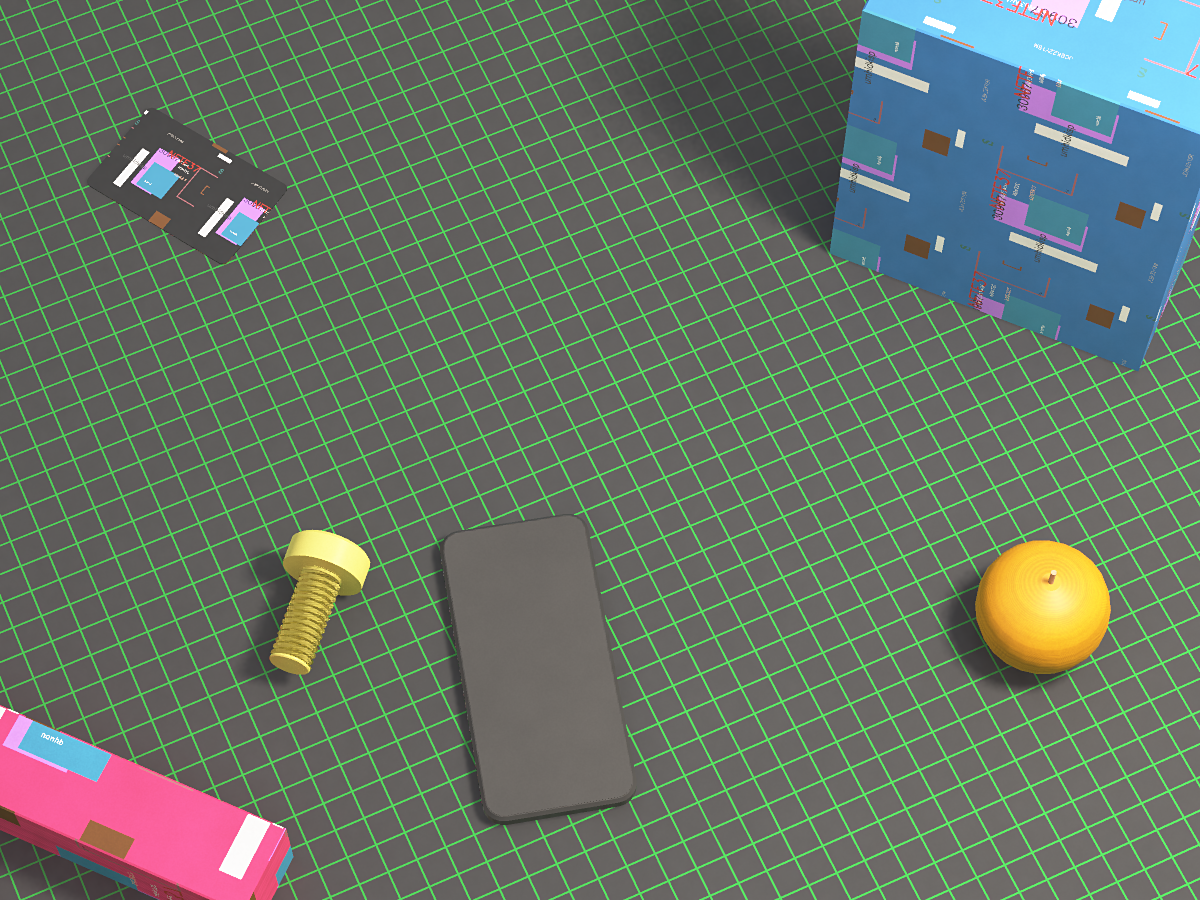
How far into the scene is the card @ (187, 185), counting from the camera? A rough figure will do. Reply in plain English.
I'd say 1.5 meters.

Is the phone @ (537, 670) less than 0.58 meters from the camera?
No

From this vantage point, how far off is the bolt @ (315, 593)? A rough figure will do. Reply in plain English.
The bolt @ (315, 593) sits about 1.4 meters away.

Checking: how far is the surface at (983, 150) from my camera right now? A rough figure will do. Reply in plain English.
Its depth is about 1.4 meters.

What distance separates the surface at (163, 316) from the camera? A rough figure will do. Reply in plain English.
Around 1.5 meters.

